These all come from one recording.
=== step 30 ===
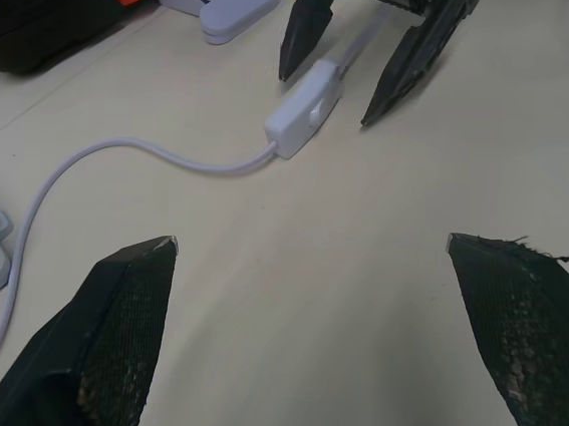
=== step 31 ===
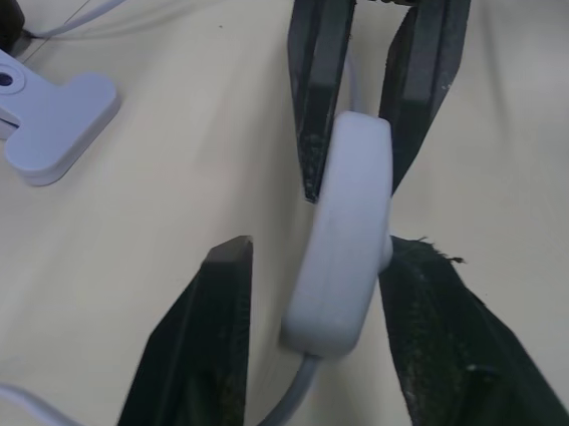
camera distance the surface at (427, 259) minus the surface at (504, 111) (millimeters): -120
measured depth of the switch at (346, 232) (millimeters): 74
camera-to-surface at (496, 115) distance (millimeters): 204
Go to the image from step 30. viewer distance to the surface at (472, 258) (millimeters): 92
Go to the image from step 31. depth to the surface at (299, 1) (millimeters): 108
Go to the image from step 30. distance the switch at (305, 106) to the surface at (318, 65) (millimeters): 28
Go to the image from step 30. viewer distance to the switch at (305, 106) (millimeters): 207
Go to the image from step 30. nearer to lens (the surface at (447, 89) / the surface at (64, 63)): surface at (447, 89)
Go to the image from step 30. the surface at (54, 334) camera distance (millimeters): 61
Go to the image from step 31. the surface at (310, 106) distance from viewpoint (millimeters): 99
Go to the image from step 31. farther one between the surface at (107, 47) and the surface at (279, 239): surface at (107, 47)
